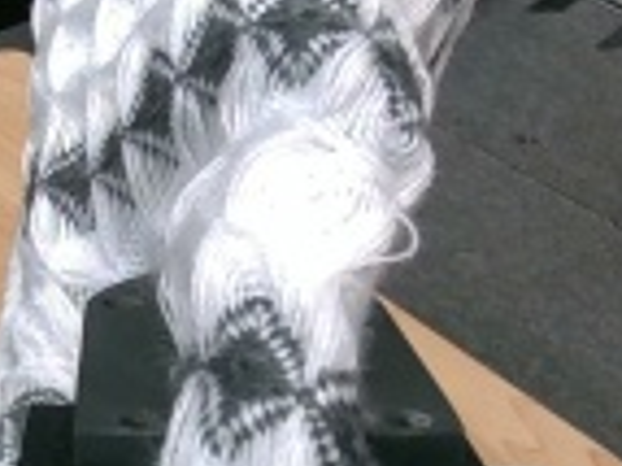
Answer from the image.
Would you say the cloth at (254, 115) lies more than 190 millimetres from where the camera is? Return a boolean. false
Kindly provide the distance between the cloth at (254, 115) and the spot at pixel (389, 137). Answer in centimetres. 1.2 centimetres
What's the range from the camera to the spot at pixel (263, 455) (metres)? 0.073 metres
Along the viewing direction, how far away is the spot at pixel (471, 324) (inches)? 50.0 inches
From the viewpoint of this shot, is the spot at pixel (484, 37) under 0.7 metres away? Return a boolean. false
